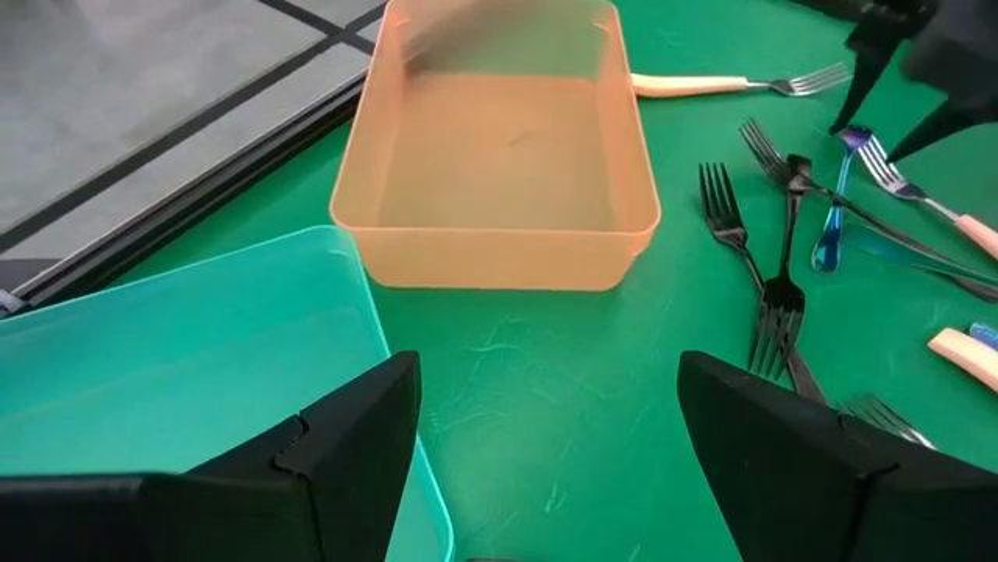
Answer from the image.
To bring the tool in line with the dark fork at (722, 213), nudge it right.
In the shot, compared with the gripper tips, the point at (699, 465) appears lower.
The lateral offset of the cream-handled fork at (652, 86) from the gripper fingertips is 11.9 cm to the right.
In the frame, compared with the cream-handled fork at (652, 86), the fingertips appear lower.
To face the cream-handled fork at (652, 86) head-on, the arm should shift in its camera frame up.
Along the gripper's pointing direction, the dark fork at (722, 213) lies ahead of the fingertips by 26.6 cm.
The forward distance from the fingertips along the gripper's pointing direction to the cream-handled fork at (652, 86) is 37.8 cm.
